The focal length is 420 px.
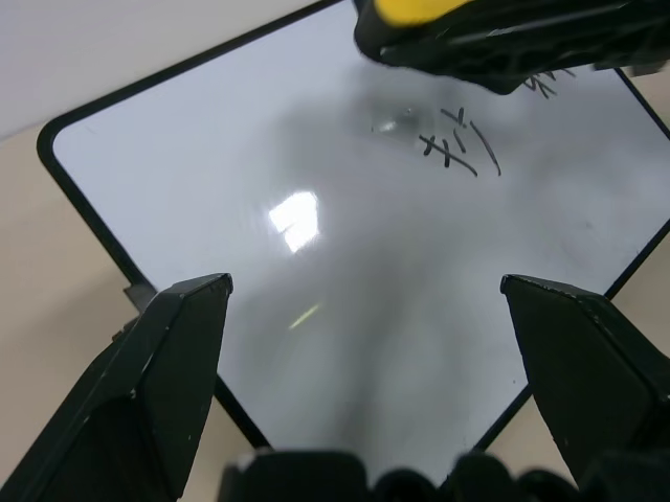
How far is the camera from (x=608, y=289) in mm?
194

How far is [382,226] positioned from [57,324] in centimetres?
12.2

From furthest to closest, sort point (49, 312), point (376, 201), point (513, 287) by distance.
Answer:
point (376, 201), point (49, 312), point (513, 287)

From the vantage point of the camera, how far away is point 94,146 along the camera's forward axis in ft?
0.475

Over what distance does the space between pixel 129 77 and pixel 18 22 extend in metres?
0.047

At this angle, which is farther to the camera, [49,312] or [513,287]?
[49,312]

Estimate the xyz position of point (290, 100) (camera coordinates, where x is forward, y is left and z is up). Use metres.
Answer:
(0.171, 0.018, 0.064)

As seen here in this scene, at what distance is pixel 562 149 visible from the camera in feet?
0.683

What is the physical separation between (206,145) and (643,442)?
152mm

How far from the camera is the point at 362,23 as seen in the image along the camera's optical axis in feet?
0.373

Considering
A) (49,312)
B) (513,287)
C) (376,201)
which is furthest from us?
(376,201)

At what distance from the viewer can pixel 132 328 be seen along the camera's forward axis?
0.069m

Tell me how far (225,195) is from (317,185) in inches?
1.43

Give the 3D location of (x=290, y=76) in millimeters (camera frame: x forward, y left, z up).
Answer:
(174, 19, 75)

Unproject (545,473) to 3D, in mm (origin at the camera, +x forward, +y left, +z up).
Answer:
(55, -29, -30)

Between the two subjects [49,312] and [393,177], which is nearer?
[49,312]

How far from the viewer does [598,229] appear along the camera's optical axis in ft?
0.662

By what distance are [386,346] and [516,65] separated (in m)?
0.104

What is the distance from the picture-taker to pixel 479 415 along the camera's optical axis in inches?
6.38

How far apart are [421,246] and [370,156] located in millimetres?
44

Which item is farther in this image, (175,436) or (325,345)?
(325,345)

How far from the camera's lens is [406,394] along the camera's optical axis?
0.515ft

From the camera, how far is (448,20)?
103mm
